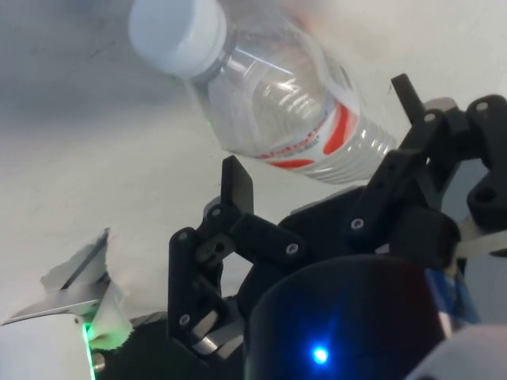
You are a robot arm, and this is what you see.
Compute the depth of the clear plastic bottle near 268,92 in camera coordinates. The clear plastic bottle near 268,92 appears at a camera distance of 7.5 in.
